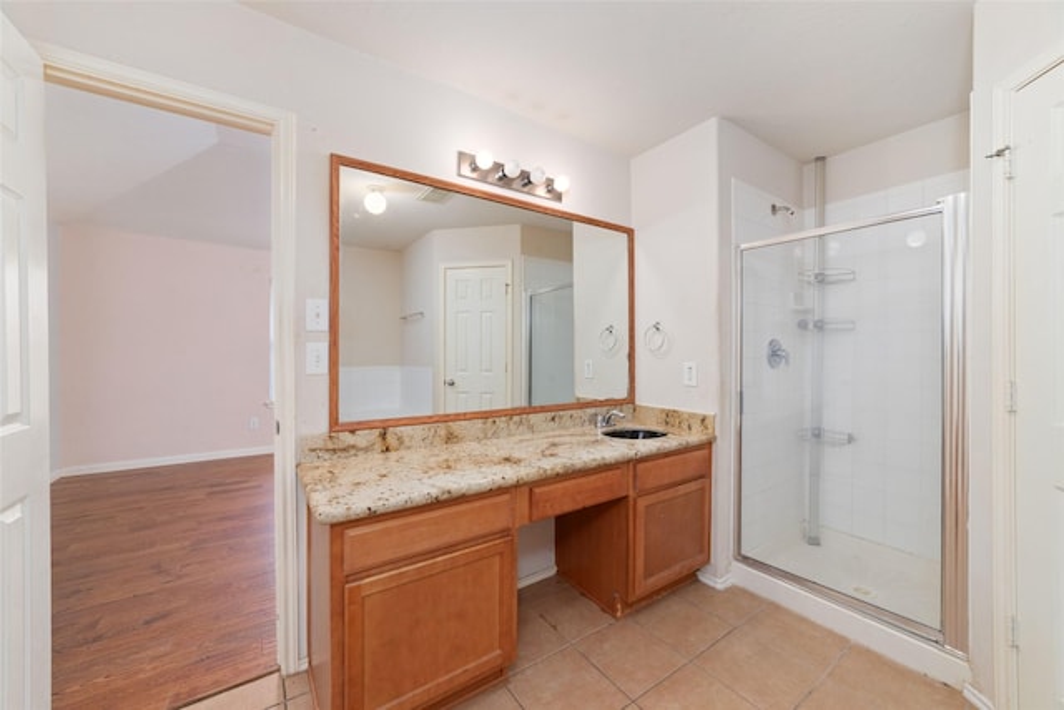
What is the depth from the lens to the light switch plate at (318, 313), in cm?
161.1
